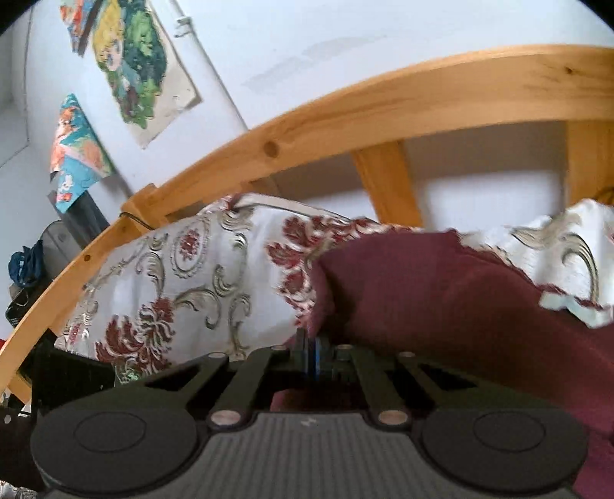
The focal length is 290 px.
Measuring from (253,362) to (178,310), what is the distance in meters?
0.284

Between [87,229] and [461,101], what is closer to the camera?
[461,101]

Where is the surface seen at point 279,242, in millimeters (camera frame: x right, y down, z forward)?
(-35, -29, 318)

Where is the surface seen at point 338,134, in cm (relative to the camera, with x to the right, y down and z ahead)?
(2.6, -13.0, 25.5)

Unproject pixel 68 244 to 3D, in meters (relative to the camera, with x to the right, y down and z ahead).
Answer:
(-1.283, -0.126, 1.096)

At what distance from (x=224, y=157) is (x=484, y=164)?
315 mm

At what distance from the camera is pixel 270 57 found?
0.946 feet

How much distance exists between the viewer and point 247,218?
340mm

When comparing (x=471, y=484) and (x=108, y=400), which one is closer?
(x=471, y=484)

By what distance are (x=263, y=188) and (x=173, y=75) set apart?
0.936ft

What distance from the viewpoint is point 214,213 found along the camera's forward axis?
358mm

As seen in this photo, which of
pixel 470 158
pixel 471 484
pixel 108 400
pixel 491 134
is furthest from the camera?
pixel 470 158

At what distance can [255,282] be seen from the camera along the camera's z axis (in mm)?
320

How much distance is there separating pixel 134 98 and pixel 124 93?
0.042 m

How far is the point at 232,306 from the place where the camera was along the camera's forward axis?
32.2cm

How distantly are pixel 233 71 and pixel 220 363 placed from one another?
1.313ft

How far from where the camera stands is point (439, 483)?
3.4cm

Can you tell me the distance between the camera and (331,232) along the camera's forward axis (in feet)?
0.990

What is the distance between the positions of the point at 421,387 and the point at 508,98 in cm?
22.0

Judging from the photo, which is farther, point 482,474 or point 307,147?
point 307,147

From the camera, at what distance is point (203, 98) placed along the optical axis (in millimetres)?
380

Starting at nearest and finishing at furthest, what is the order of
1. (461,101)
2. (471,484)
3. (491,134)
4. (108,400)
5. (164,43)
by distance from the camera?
(471,484) < (108,400) < (461,101) < (491,134) < (164,43)

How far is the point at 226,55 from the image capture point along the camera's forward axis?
30.7cm
